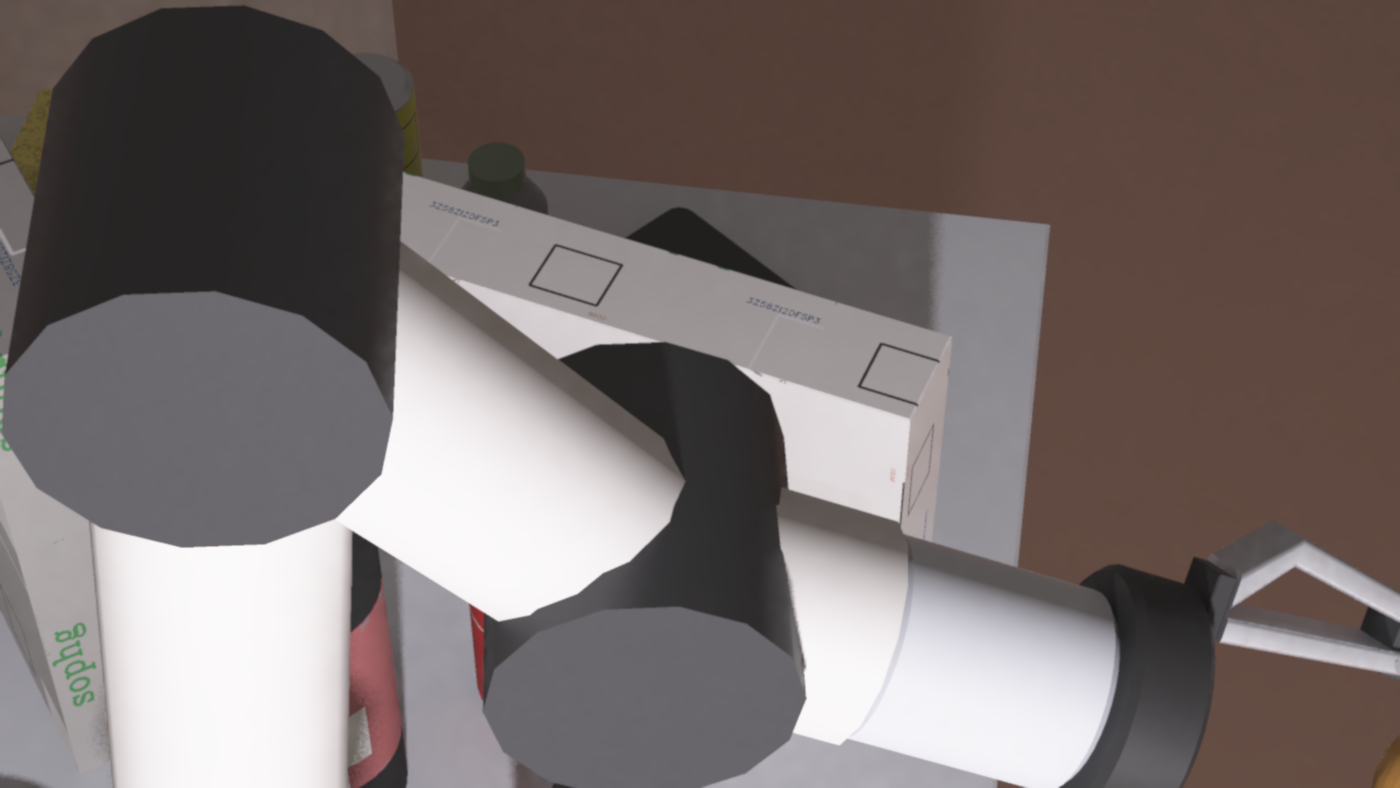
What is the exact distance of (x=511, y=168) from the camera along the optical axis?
4.776 ft

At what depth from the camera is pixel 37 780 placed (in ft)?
4.35

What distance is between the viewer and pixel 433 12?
291.9cm

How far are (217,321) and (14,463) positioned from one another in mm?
578

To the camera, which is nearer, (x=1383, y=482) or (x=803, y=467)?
(x=803, y=467)

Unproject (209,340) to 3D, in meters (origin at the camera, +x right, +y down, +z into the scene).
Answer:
(-0.110, -0.012, 0.624)

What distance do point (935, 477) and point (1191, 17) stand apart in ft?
5.57

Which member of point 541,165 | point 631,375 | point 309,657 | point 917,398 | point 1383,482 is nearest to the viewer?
point 309,657

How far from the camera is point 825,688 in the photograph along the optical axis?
0.79 meters

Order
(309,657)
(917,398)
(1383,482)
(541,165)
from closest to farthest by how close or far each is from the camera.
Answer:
(309,657)
(917,398)
(1383,482)
(541,165)

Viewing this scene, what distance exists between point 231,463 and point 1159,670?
29.4 cm

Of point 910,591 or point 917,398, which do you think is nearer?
point 910,591

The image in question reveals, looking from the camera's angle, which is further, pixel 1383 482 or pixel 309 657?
pixel 1383 482

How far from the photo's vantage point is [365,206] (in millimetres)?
663

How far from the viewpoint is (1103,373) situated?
101.37 inches

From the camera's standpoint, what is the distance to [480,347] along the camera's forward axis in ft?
2.32

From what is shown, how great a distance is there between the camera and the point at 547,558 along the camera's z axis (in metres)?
0.74

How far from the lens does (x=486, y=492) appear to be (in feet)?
2.35

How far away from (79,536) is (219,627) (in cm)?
51.2

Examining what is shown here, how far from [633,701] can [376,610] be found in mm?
453

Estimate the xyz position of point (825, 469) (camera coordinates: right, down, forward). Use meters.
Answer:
(0.057, 0.034, 1.271)

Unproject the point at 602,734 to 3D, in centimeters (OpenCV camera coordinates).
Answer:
(-2.8, 9.6, 78.7)

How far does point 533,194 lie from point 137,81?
2.667 feet
